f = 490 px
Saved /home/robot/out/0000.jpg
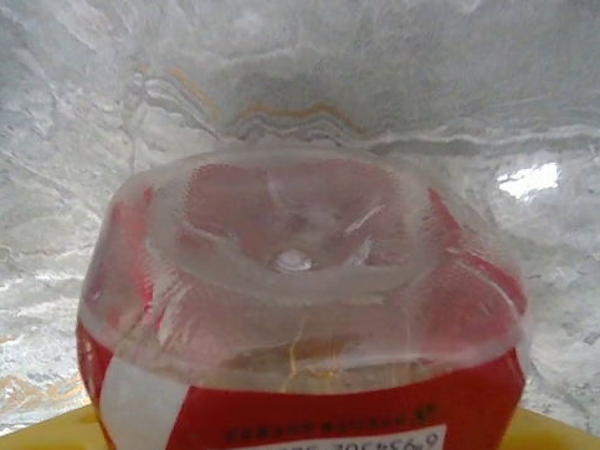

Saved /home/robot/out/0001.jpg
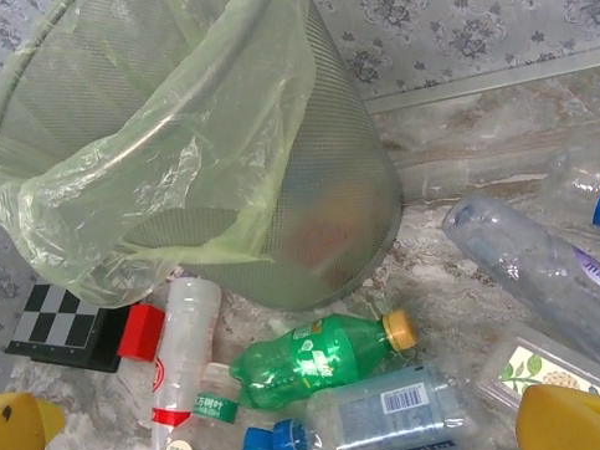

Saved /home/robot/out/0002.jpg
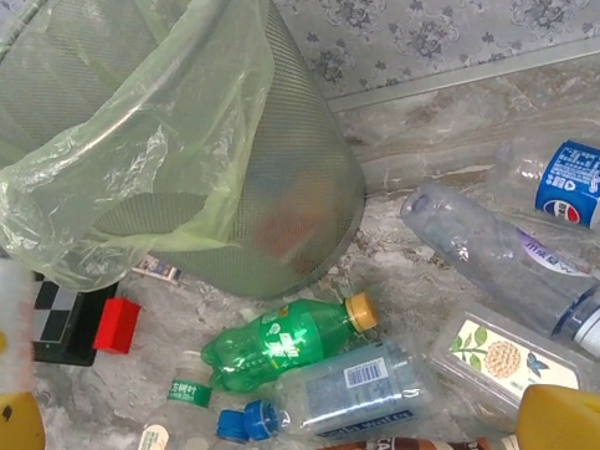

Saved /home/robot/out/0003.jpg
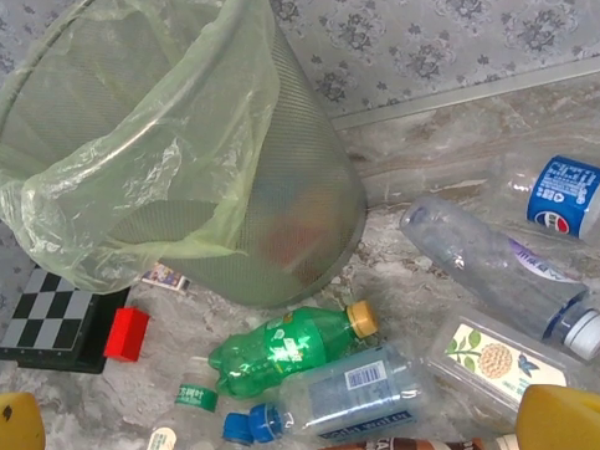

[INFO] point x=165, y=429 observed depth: 44.0 centimetres
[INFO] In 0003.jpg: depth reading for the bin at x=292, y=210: 40.6 centimetres
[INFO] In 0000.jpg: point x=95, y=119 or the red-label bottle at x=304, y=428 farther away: point x=95, y=119
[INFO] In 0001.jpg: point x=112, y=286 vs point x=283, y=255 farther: point x=283, y=255
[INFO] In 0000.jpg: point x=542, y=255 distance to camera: 10.4 centimetres
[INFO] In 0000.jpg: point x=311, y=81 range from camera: 9.6 centimetres
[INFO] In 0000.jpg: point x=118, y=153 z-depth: 10.7 centimetres
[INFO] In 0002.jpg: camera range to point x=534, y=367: 31.5 centimetres
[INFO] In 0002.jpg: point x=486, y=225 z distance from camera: 38.3 centimetres
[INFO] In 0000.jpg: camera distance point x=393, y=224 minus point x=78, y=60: -2.2 centimetres
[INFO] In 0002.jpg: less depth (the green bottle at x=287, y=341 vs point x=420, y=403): point x=420, y=403
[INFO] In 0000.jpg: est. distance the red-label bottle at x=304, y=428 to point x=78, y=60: 8.9 centimetres
